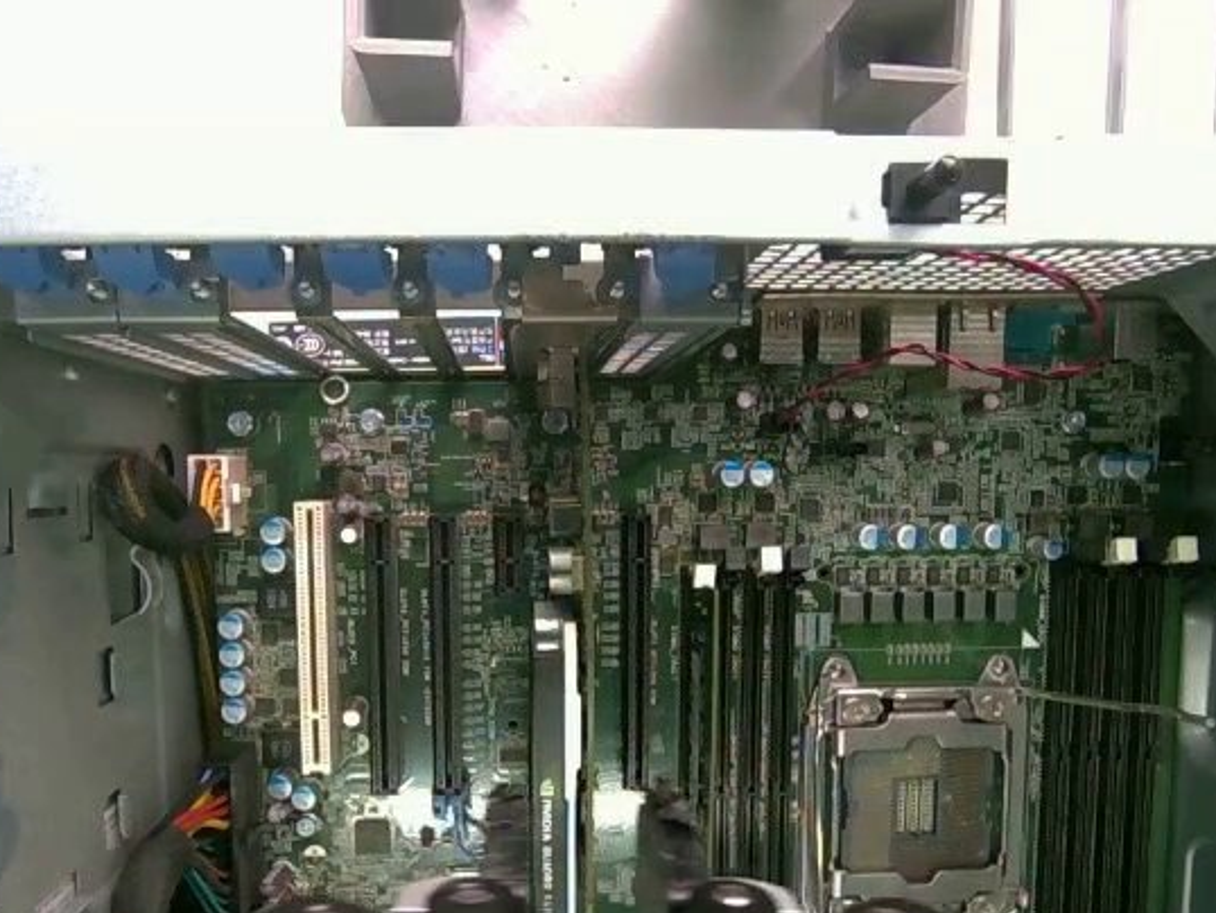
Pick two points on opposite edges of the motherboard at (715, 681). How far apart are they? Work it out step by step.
True span ≈ 30.8 cm
Opposite edges: (260, 752), (1176, 611)
Apparent span = √((1176 - 260)² + (752 - 611)²) = 927 px
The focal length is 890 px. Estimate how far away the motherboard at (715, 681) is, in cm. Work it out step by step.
Distance from the camera = focal length × true span / apparent span = 890 × 30.8 / 927 = 29.6 cm
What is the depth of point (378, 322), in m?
0.184
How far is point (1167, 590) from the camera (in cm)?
29.4
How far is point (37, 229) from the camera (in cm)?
13.2
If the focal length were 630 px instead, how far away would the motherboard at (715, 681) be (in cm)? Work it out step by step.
Distance from the camera = focal length × true span / apparent span = 630 × 30.8 / 927 = 20.9 cm
